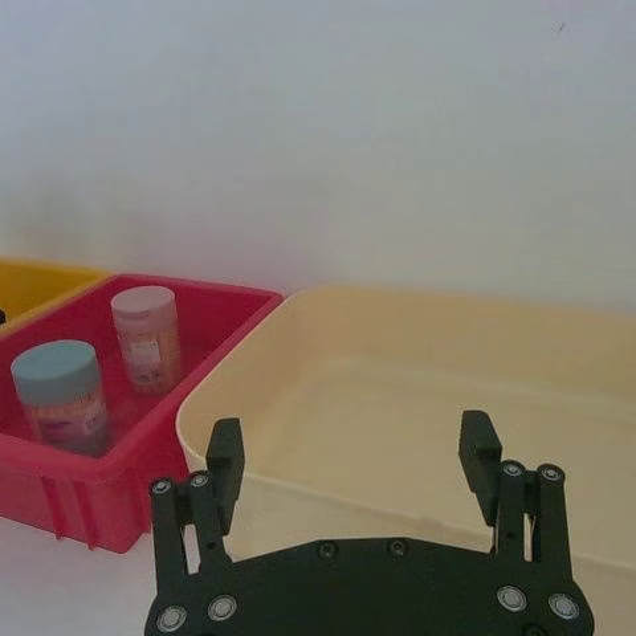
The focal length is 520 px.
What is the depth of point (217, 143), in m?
0.450
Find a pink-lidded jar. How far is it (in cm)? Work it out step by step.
Location: (145, 312)
Opposite edges: (140, 286), (156, 392)
Apparent size = √((156 − 140)² + (392 − 286)²) = 107 px
True size ≈ 8.8 cm
Distance = focal length × true size / apparent size = 520 × 8.8 / 107 = 42.8 cm
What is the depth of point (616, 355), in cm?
40.2
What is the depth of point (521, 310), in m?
0.419
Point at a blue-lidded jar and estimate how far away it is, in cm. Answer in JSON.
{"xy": [56, 374], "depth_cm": 31.3}
